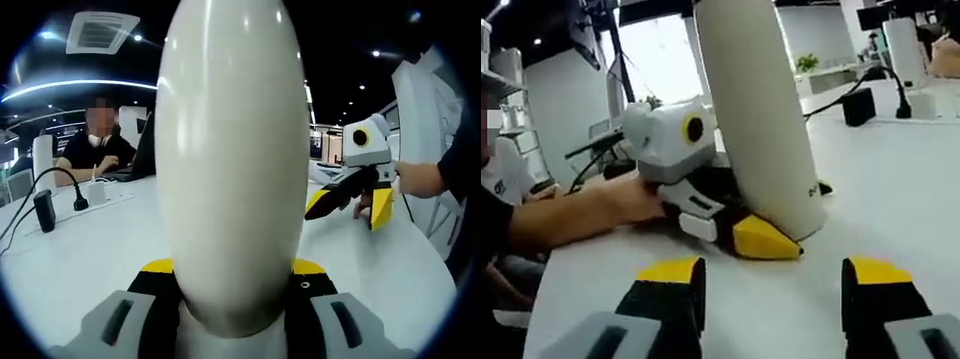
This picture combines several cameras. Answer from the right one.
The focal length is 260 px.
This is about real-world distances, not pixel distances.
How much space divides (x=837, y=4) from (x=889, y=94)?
6824 mm

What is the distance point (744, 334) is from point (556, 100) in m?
4.921

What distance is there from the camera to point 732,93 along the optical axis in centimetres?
16.5

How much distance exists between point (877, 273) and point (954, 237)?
0.328 ft

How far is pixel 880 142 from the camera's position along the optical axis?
317 mm

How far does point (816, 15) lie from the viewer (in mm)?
5196

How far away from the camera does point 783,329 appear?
128 mm

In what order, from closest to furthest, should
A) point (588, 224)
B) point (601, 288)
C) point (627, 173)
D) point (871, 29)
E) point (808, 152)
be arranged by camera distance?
point (808, 152) < point (601, 288) < point (588, 224) < point (627, 173) < point (871, 29)

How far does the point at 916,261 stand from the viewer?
12.5 centimetres

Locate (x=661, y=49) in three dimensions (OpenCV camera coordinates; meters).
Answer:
(-1.196, -2.364, 4.396)

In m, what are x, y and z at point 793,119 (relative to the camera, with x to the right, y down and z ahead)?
(0.050, -0.041, 0.169)

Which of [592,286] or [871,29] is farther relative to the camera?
[871,29]

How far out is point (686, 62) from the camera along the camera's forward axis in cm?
459.3

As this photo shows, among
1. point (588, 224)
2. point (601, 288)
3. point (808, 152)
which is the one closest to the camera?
point (808, 152)

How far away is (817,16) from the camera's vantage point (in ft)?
17.080

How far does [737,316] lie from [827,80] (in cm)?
409.4

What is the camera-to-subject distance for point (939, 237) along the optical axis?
12.8cm

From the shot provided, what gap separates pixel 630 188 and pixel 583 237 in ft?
0.416

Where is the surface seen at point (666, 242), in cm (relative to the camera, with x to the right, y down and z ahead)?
(-5.7, 6.6, 26.5)

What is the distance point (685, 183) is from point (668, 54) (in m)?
4.905

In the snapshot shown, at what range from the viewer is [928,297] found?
0.098m

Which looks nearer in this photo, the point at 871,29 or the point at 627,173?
the point at 627,173

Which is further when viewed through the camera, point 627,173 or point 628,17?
point 628,17
